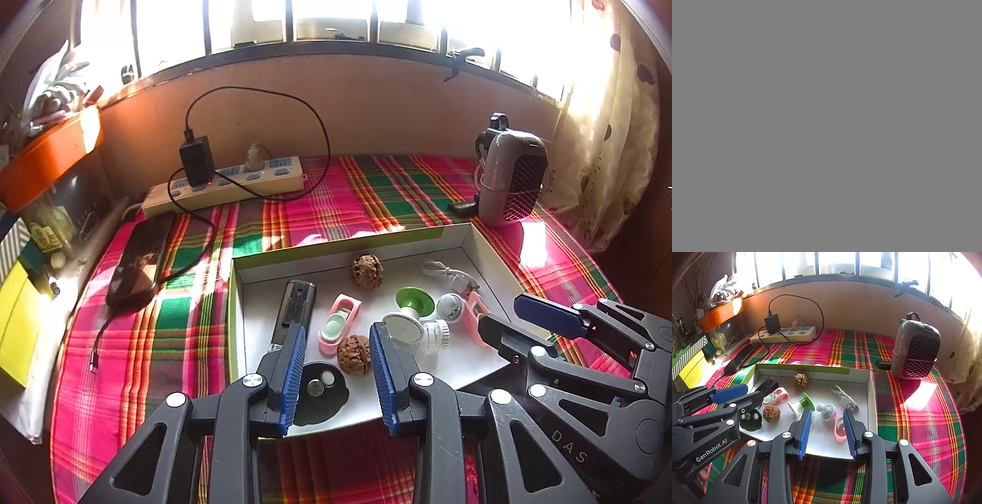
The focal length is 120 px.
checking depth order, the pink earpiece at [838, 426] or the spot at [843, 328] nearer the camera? pink earpiece at [838, 426]
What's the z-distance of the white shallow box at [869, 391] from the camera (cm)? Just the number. 19
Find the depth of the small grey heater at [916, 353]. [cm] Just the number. 17
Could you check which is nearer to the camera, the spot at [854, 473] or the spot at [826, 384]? spot at [854, 473]
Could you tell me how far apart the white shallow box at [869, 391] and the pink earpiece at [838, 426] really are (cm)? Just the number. 8
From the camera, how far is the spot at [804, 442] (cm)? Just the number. 8
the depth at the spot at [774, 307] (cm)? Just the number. 40
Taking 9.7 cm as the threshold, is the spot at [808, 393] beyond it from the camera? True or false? true
